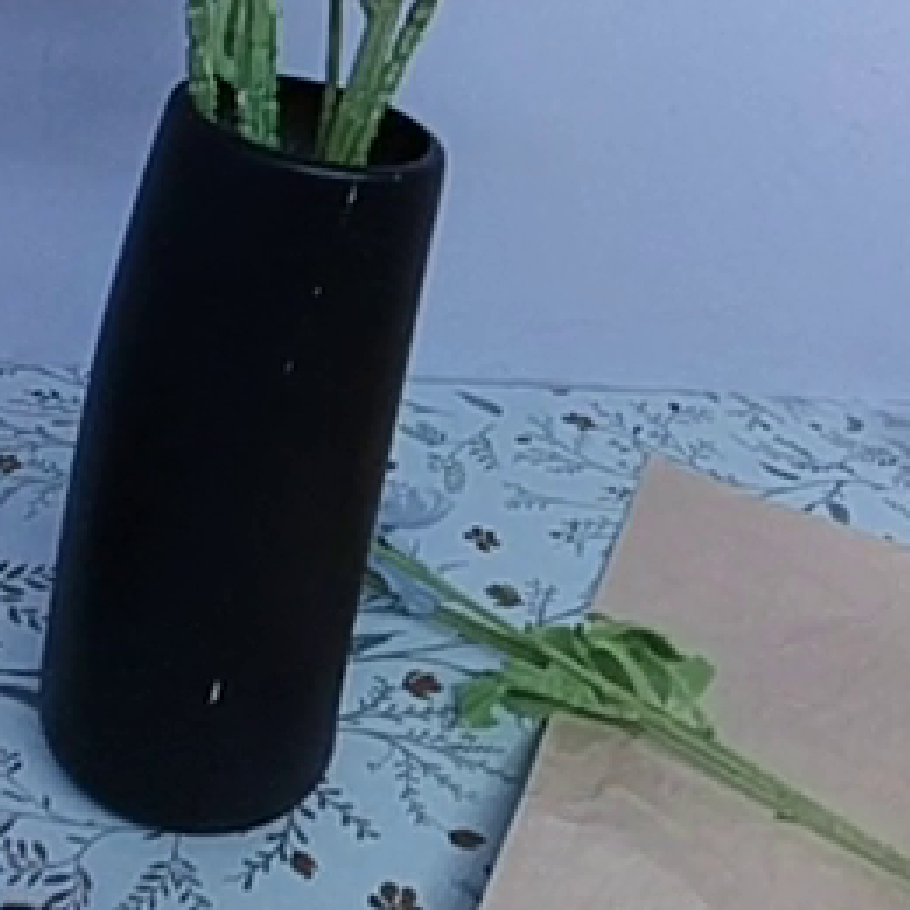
Prompt: Cutting the print down the middle and keeping only the right piece, would you still have most of the black vase?
Response: no

Prompt: Would cropping away the left half of this picture keep the black vase in view?
Response: no

